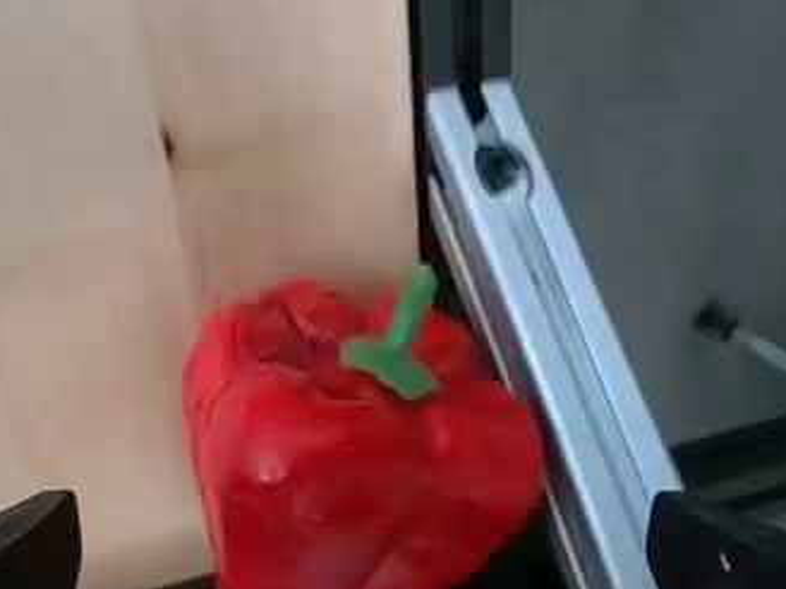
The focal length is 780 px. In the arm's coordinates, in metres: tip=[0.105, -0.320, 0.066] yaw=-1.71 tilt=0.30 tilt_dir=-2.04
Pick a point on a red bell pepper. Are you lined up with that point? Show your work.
Red bell pepper: at (346, 472)
Spot straight below the gripper: (303, 420)
Offset right in the image ≈ 0.006 m
Offset up in the image ≈ -0.009 m
Image right, in the arm's axes = (cos(yaw), sin(yaw)) = (cos(-1.71), sin(-1.71)) = (-0.139, -0.990)
Image up, in the arm's axes = (-sin(yaw), cos(yaw)) = (0.990, -0.139)
Move = offset right * image right + offset up * image up = 0.006 * (-0.139, -0.990) + (-0.009) * (0.990, -0.139) = (-0.010, -0.005) m
New position = tip + move = (0.105, -0.320) + (-0.010, -0.005) = (0.095, -0.325) m
Length of the move = sqrt((-0.010)^2 + (-0.005)^2) = 0.011 m
Lined up (within 0.02 m)? 0.011 < 0.02, so yes
